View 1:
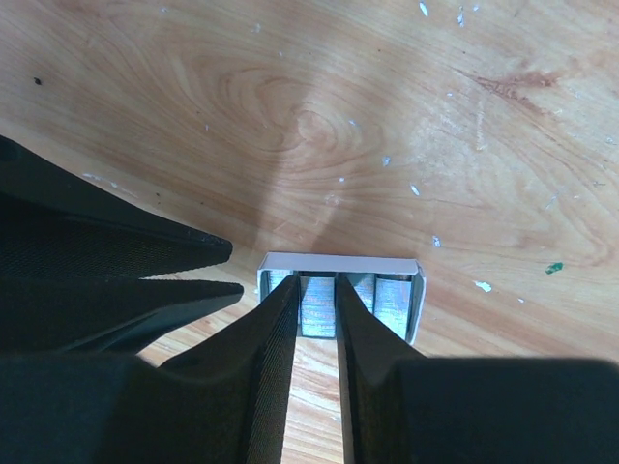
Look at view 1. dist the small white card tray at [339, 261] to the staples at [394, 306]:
2.6 cm
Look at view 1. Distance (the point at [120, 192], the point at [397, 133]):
10.1 cm
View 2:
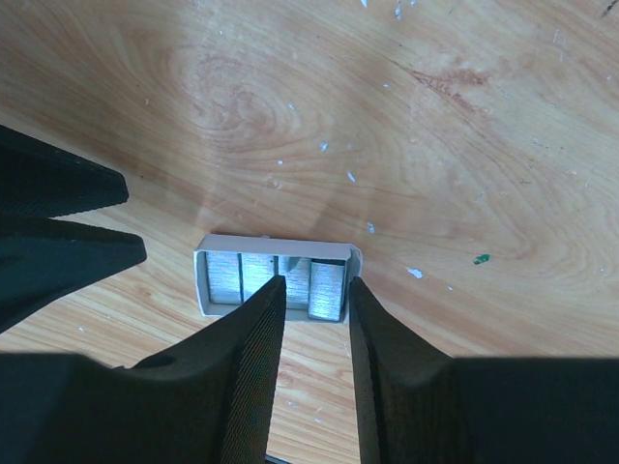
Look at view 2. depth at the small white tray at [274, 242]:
15.6 cm
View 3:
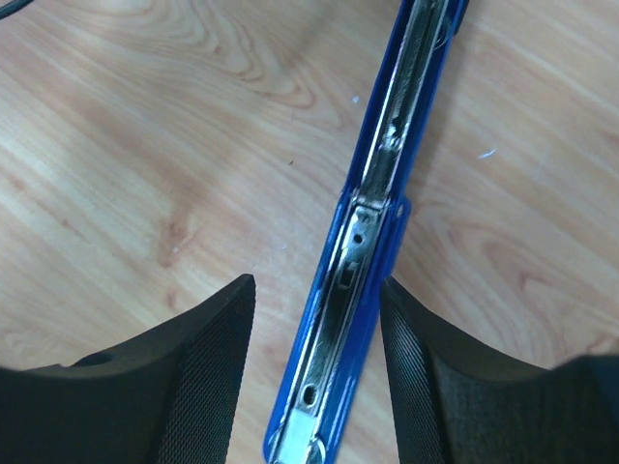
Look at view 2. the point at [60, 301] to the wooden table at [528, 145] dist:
19.7 cm
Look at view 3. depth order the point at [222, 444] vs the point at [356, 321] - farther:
The point at [356, 321]
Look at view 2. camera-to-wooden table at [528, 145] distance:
13.2 cm
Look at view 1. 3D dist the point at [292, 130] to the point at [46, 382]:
11.3 cm
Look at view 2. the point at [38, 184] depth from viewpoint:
12.9 cm
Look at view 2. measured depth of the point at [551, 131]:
12.9 cm
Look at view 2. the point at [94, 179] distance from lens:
13.8 cm
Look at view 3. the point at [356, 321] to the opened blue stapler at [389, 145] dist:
7.4 cm
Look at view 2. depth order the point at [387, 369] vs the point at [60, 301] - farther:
The point at [60, 301]
